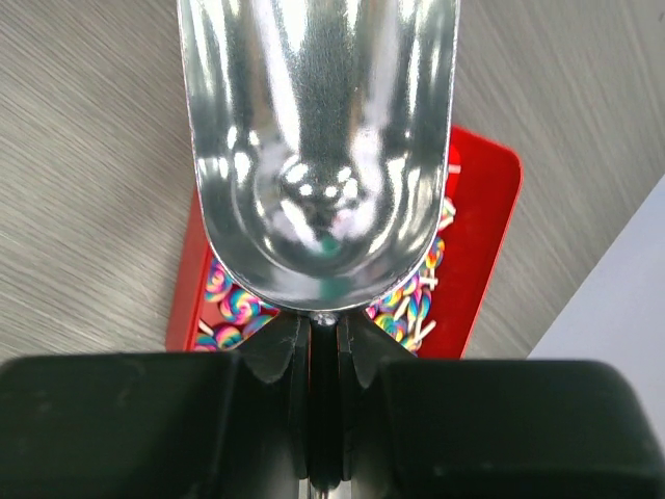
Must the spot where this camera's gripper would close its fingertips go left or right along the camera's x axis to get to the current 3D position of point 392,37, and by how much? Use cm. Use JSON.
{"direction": "right", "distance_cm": 1.7}

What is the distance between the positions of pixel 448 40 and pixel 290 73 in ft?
0.139

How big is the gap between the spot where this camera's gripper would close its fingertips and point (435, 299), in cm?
17.3

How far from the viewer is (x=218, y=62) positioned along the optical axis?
10.2cm

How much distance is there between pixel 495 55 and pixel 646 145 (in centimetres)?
22.7

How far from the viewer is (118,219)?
0.214m

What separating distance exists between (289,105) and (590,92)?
1.135 ft

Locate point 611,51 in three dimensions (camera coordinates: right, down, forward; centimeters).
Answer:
(23.5, -16.7, 34.1)

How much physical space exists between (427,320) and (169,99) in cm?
22.4

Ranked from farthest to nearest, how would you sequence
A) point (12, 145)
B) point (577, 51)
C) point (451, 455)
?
point (577, 51) → point (12, 145) → point (451, 455)

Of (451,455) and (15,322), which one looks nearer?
(451,455)

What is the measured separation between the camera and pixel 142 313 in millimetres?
233

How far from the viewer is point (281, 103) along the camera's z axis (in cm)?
10.5

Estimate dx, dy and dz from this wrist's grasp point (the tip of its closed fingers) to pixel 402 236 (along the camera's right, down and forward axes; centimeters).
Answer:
(2.2, -2.1, -3.7)

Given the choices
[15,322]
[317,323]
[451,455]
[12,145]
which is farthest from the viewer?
[15,322]

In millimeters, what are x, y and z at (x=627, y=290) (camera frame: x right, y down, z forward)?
(316, 45, 434)

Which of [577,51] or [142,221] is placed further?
[577,51]

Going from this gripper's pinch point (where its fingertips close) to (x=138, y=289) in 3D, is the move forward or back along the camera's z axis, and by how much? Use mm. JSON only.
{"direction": "forward", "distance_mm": 78}

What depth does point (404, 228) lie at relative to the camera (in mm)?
112

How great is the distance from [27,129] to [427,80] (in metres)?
0.185

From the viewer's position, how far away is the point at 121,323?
0.750 ft

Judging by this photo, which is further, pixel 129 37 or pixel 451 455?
pixel 129 37

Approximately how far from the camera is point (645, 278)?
0.428 m

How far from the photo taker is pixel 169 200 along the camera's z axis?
8.75 inches

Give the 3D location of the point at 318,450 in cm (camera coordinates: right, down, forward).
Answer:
(-0.4, 4.6, 9.3)

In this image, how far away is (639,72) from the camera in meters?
0.364

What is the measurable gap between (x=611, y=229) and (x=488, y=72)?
238mm
